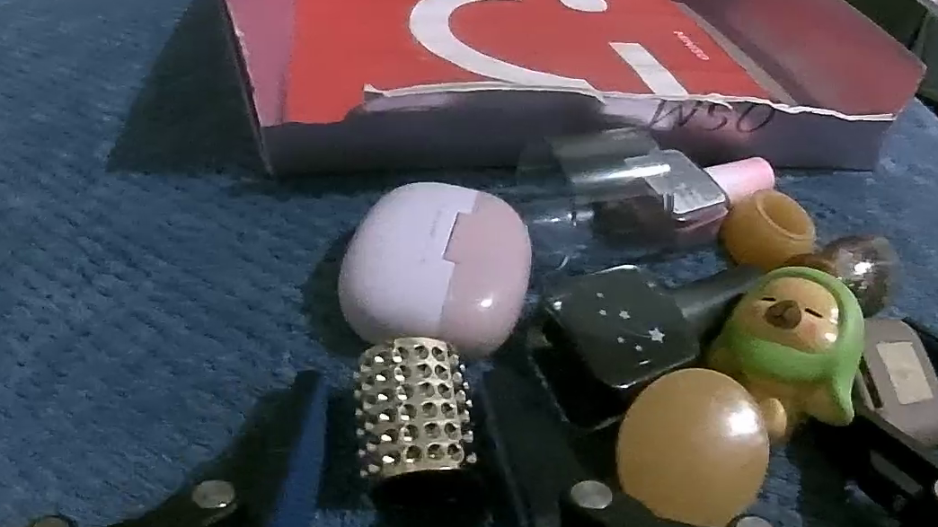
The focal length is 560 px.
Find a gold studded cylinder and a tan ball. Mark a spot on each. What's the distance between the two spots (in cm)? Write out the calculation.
Gold studded cylinder: at (418, 421), depth ≈ 10.6 cm
Tan ball: at (692, 448), depth ≈ 10.0 cm
Difference in the image plane ≈ 5.9 cm
Depth difference = 10.6 - 10.0 = 0.6 cm
Total distance = sqrt(difference in the image plane^2 + depth difference^2) = sqrt(5.9^2 + 0.6^2) = 5.9 cm
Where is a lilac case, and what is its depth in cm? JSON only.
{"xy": [436, 268], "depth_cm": 12.7}
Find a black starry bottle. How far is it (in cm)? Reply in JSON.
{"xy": [620, 331], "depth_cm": 12.2}
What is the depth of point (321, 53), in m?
0.240
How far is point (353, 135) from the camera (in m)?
0.163
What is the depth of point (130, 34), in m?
0.263
